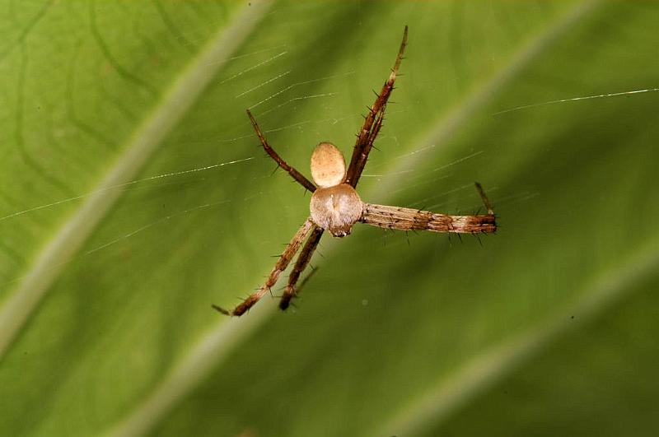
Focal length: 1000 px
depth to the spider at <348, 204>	2.1 inches.
